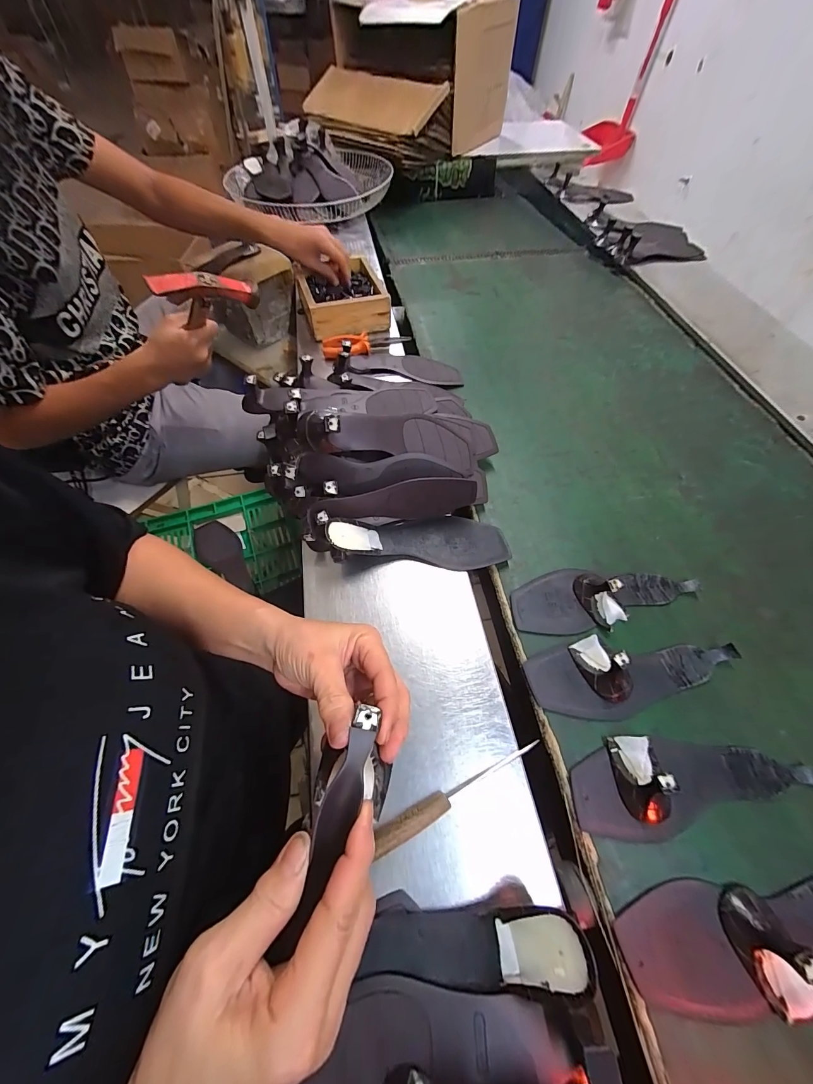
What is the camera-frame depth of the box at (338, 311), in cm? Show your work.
Edge pixels: (301, 306), (388, 292)
True size across the line of sight: about 17.1 cm
Size in the image = sqrt((388 - 301)^2 + (306 - 292)^2) = 88 px
Focal length: about 360 px
Depth = focal length * true size / size in the image = 360 * 17.1 / 88 = 70.0 cm
